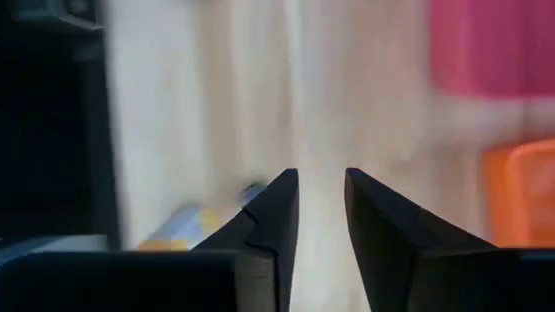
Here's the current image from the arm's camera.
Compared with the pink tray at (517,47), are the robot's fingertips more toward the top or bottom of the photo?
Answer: bottom
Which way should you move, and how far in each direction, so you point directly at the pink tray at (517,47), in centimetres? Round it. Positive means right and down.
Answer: (16, -3)
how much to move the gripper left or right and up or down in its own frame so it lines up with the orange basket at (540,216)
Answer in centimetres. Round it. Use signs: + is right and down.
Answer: (18, 10)
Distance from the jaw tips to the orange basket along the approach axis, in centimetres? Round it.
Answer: 12
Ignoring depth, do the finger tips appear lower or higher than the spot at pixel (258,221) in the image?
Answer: higher
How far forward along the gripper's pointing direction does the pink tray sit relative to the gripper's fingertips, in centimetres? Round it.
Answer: 16
